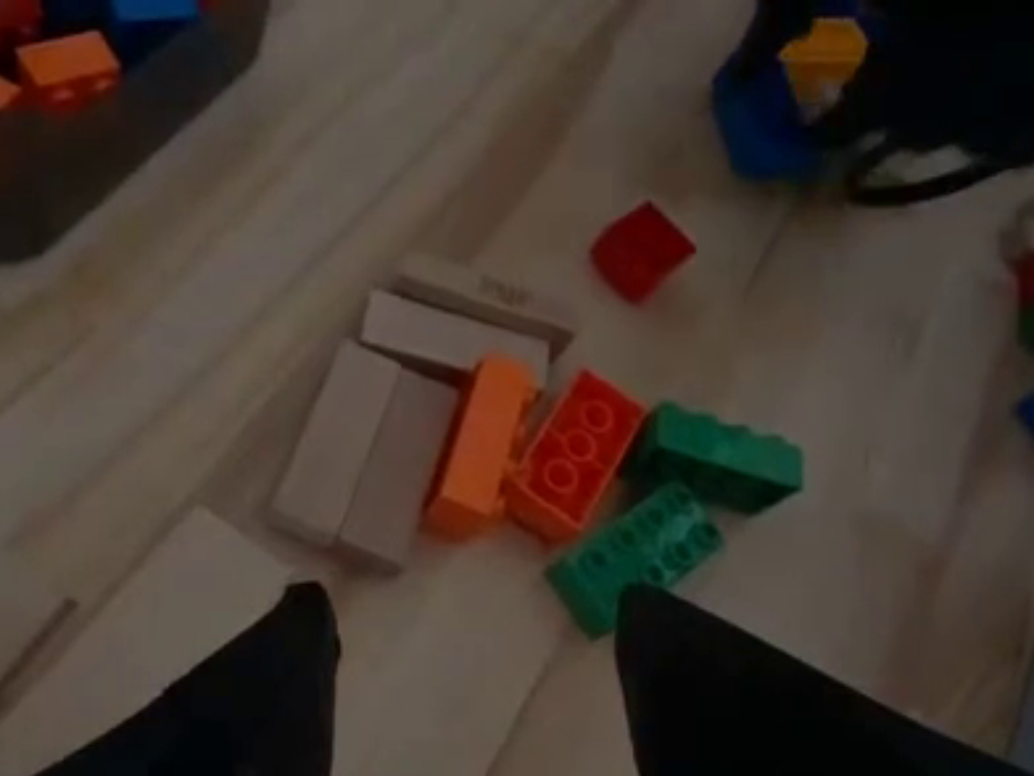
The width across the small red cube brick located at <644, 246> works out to 3.7 centimeters.
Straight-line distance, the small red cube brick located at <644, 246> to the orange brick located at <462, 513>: 16.2 centimeters.
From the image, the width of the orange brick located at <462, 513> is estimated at 2.3 centimeters.
